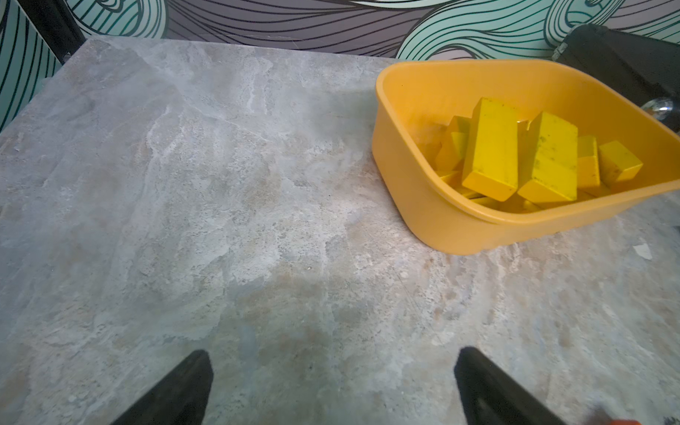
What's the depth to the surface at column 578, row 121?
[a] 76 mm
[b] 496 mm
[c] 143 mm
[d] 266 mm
d
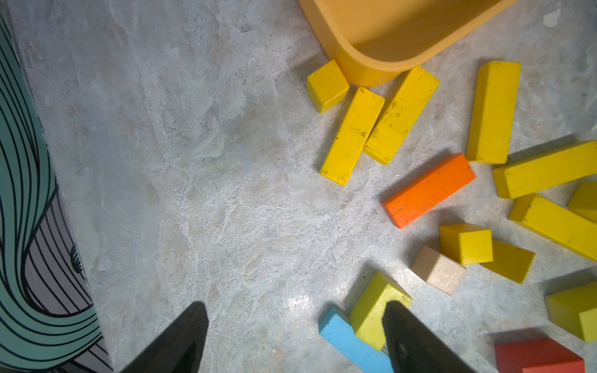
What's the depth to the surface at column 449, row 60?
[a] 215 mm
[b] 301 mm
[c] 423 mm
a
